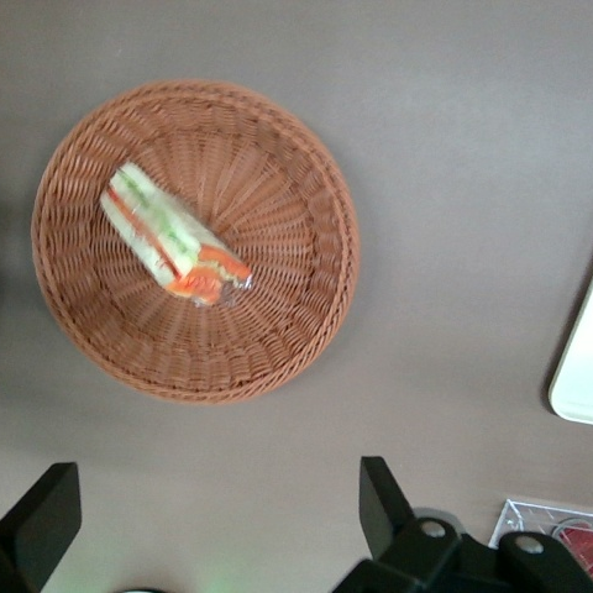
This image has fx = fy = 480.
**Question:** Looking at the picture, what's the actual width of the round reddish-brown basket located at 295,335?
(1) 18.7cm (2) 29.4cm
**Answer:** (2)

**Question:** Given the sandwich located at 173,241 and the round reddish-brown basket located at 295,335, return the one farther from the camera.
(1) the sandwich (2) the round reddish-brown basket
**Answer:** (2)

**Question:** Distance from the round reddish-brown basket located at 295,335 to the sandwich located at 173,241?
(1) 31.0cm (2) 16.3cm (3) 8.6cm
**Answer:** (2)

